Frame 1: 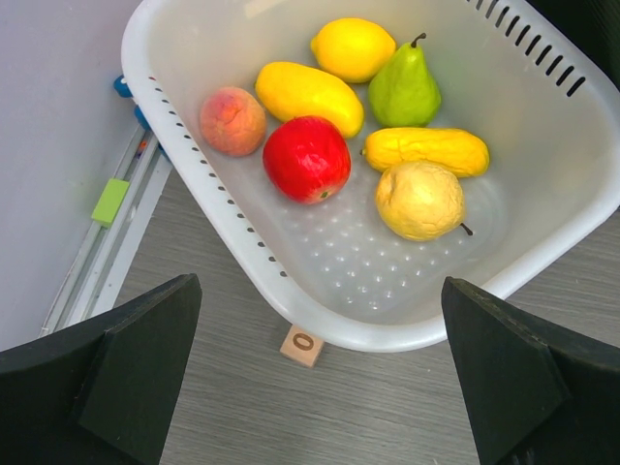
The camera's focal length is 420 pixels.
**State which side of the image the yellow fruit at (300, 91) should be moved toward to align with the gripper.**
right

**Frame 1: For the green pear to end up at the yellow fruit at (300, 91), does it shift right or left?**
left

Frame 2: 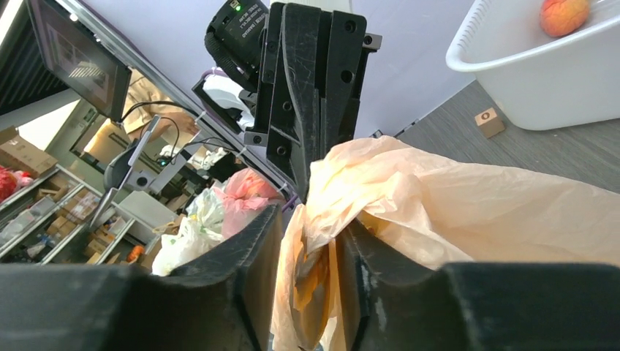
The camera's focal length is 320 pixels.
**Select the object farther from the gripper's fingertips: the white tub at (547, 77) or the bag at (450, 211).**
the white tub

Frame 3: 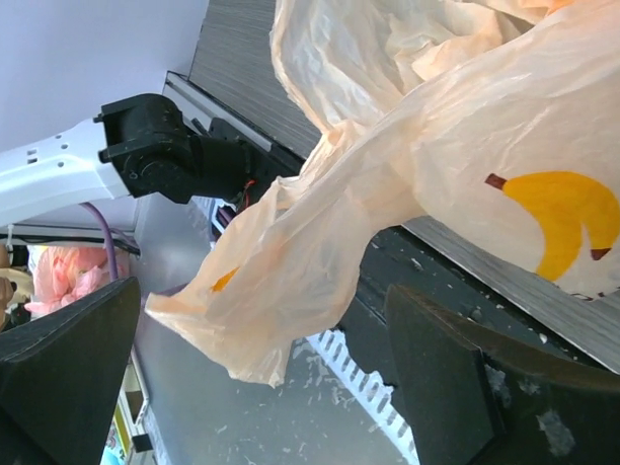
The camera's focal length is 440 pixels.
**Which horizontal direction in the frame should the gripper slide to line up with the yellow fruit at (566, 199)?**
right

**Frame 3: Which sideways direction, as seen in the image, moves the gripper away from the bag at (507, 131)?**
left

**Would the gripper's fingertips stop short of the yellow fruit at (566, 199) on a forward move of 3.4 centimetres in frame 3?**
nope

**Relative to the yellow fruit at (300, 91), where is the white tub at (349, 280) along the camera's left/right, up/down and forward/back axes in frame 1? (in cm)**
4.7 centimetres right / 18.3 centimetres down / 1.4 centimetres back

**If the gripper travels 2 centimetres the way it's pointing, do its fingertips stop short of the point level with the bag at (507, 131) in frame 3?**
yep

